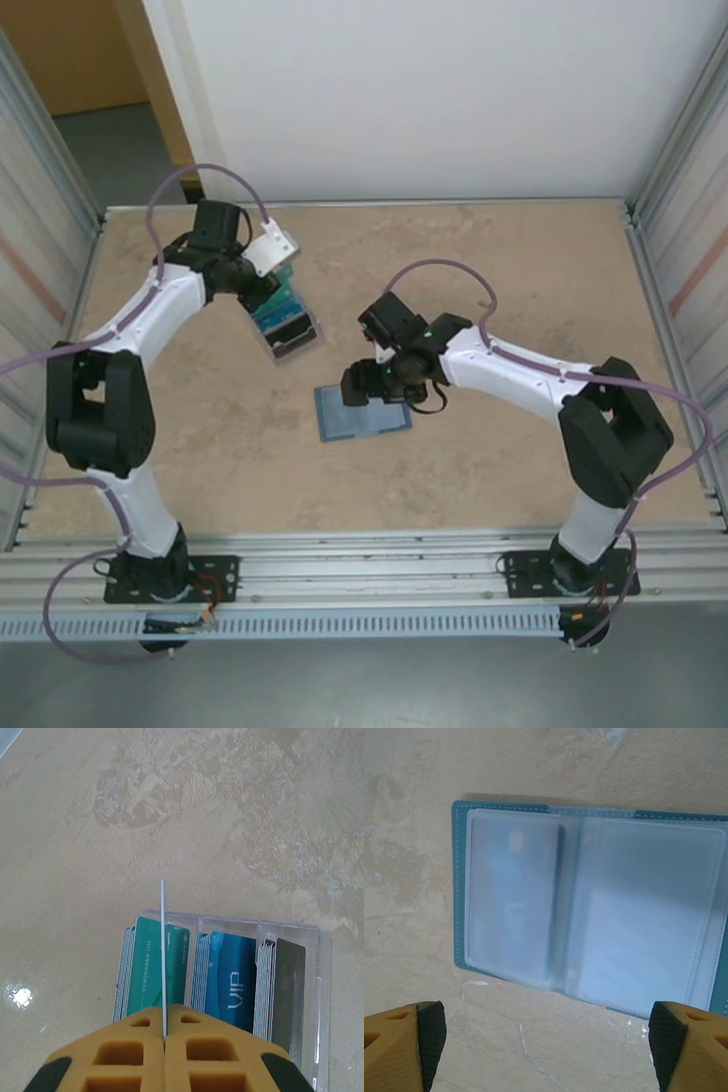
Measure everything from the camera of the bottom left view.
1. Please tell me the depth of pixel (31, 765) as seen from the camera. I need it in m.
Approximately 0.290 metres
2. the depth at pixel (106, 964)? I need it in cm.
Approximately 24.0 centimetres
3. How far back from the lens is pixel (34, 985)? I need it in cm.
Approximately 24.7 centimetres
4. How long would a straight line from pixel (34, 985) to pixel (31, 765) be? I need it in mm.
Approximately 214 millimetres
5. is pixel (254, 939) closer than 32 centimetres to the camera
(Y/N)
Y
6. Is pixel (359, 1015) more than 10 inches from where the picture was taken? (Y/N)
N
